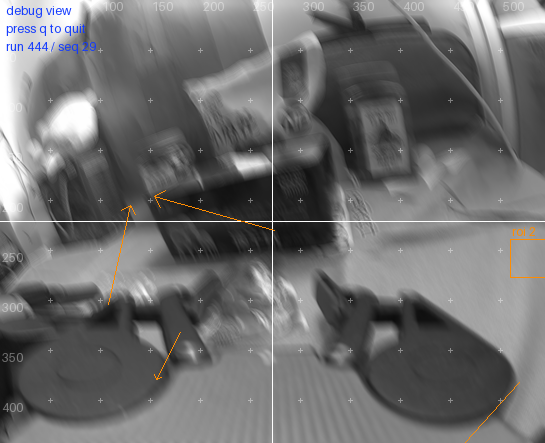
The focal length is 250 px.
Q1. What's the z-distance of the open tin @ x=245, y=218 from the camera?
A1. roughly 24.3 cm

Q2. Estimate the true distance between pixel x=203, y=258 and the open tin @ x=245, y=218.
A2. roughly 8.3 cm

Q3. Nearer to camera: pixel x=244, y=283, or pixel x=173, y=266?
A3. pixel x=244, y=283

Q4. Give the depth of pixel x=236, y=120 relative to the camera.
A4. roughly 36.4 cm

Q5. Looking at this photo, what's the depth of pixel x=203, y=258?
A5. roughly 28.6 cm

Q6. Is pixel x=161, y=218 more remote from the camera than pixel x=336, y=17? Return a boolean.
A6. false

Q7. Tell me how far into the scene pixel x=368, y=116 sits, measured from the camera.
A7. roughly 29.8 cm

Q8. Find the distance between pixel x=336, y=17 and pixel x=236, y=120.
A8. roughly 26.0 cm

